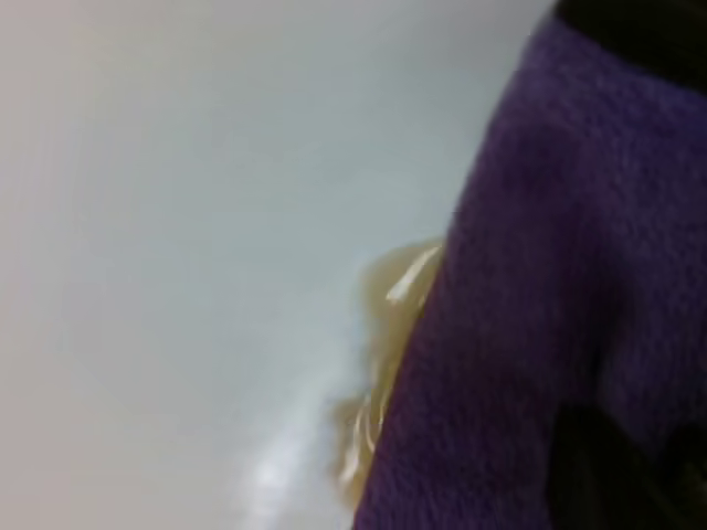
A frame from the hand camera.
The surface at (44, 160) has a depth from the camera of 14.6 centimeters.
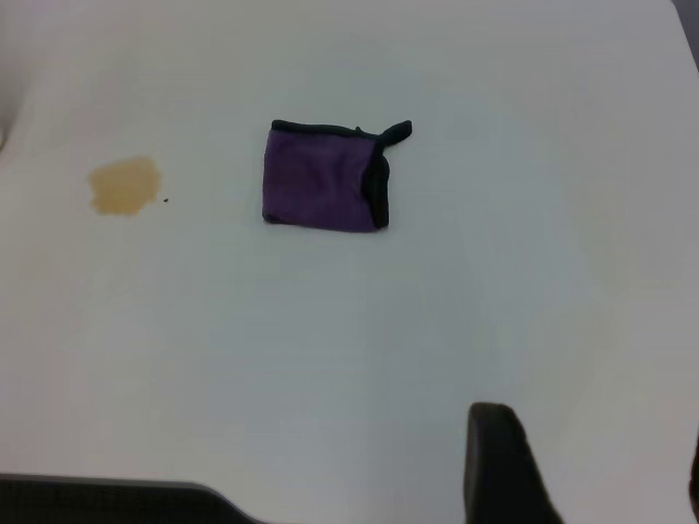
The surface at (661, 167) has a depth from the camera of 62.7 centimeters.
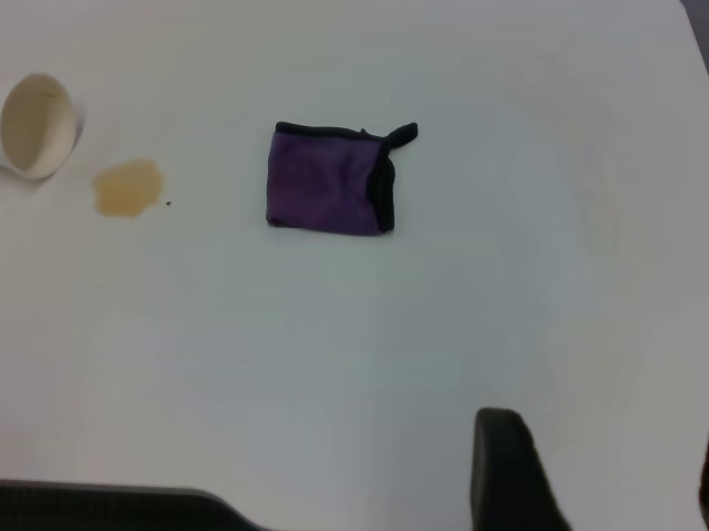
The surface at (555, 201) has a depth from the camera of 60.6 centimeters.
